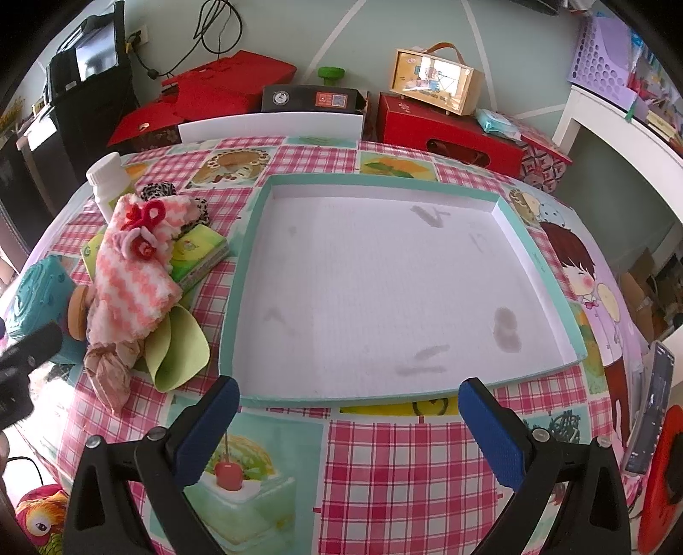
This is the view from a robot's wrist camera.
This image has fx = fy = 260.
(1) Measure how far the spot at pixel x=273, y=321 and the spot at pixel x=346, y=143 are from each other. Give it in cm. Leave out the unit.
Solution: 33.0
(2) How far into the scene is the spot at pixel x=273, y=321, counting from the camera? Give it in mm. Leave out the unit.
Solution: 192
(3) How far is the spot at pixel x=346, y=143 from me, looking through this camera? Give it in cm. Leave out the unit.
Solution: 37.2
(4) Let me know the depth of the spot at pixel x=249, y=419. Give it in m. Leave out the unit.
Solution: 0.153
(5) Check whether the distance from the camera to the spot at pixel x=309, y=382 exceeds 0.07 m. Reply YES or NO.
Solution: YES
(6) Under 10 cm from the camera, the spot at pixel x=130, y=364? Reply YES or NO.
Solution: NO
